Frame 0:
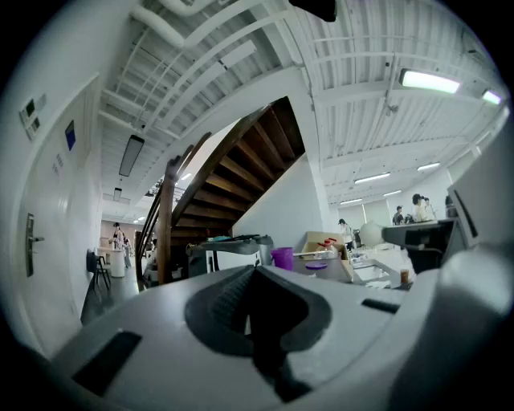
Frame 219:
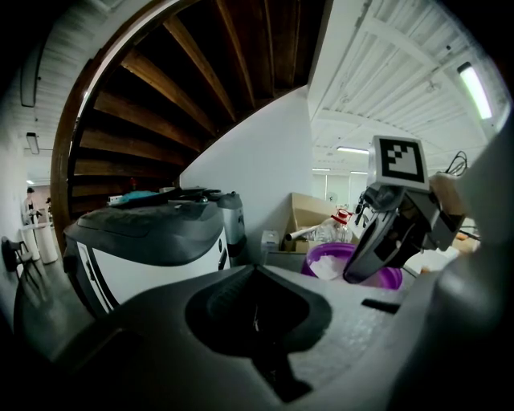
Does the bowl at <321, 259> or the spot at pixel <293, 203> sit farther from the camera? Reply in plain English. Between the bowl at <321, 259> and the spot at pixel <293, 203>, the one lying at greater depth is the spot at pixel <293, 203>.
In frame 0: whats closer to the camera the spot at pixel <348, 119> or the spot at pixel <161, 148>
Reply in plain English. Comparing how far the spot at pixel <348, 119> and the spot at pixel <161, 148> are from the camera, the nearer is the spot at pixel <348, 119>.
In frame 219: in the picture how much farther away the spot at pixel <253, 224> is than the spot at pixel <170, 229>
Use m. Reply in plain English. The camera's distance to the spot at pixel <253, 224> is greater than its distance to the spot at pixel <170, 229> by 1.22 m.
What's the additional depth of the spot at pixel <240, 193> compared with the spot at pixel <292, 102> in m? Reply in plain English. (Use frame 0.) With the spot at pixel <292, 102> set to zero depth, the spot at pixel <240, 193> sits at 0.94 m.
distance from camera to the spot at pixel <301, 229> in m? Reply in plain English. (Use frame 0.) The camera is separated from the spot at pixel <301, 229> by 1.91 m.
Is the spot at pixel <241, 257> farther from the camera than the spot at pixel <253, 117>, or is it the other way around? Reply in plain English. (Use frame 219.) Of the spot at pixel <241, 257> and the spot at pixel <253, 117>, the one sitting further away is the spot at pixel <253, 117>.
